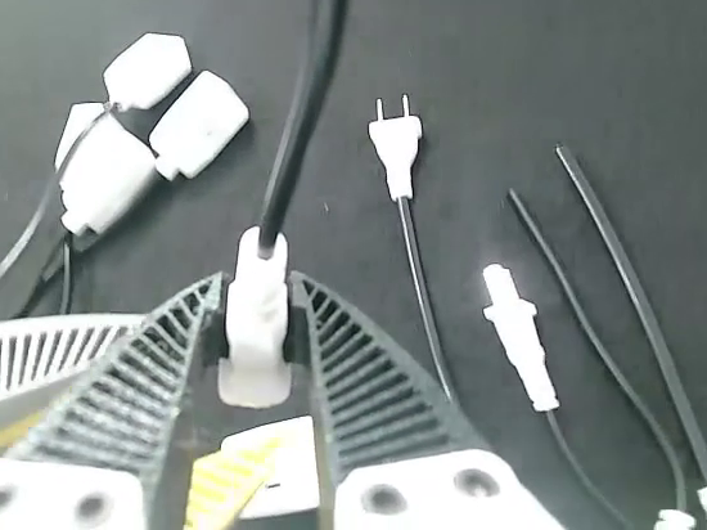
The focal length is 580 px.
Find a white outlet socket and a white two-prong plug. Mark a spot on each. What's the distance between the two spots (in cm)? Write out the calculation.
White outlet socket: at (271, 454), depth ≈ 13.3 cm
White two-prong plug: at (255, 344), depth ≈ 11.9 cm
Offset in the image plane ≈ 2.8 cm
Depth offset = 13.3 - 11.9 = 1.4 cm
Distance = sqrt(offset in the image plane^2 + depth offset^2) = sqrt(2.8^2 + 1.4^2) = 3.1 cm
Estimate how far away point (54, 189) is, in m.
0.34
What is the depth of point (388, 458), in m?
0.08
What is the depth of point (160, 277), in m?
0.29
